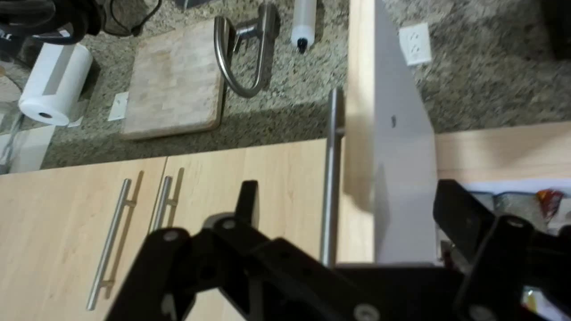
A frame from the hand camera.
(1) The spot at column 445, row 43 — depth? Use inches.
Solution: The camera is 30.8 inches from the spot at column 445, row 43.
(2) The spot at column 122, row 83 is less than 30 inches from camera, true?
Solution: no
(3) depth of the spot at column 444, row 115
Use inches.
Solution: The spot at column 444, row 115 sits about 28.5 inches away.
